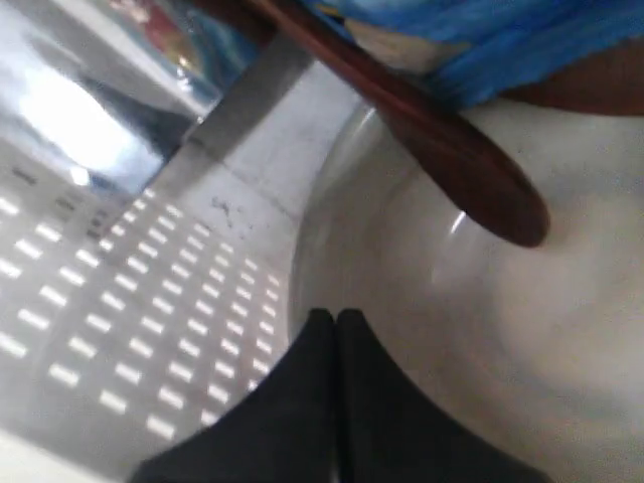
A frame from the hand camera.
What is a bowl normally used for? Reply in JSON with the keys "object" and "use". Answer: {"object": "bowl", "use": "holding food or liquid"}
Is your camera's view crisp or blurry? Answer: The view is blurry, with soft edges on most things.
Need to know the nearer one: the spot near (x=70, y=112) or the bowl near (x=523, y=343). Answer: The spot near (x=70, y=112)
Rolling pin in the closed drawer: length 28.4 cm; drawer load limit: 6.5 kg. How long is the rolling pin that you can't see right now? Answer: 28.4 cm
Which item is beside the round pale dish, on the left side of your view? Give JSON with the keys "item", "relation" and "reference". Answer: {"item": "metal piece with rows of holes", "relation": "next to", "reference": "round pale dish"}
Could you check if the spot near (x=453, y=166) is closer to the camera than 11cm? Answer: No
